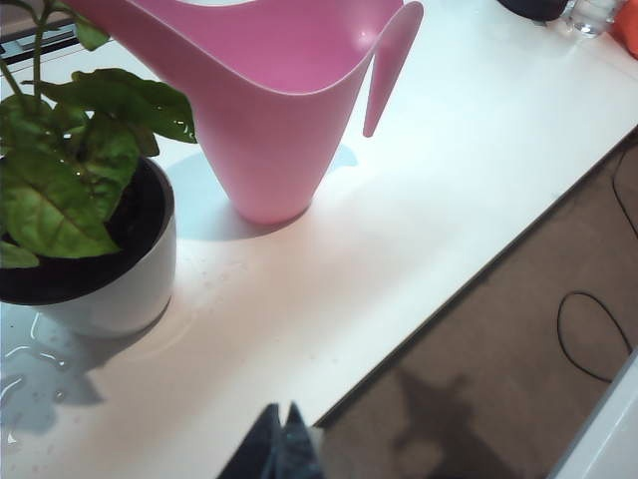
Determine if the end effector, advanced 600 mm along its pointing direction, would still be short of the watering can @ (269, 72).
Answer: nope
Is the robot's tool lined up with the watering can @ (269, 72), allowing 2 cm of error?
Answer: nope
